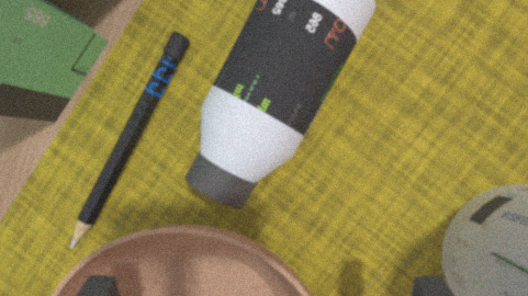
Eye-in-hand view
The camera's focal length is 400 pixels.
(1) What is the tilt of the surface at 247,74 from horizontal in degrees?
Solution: about 20°
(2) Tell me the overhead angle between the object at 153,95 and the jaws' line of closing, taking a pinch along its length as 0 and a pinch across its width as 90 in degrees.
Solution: about 60°
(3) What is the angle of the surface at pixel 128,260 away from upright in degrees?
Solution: about 25°
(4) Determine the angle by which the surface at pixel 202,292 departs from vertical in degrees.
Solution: about 90°
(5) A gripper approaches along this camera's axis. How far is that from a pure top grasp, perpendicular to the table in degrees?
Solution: about 6°
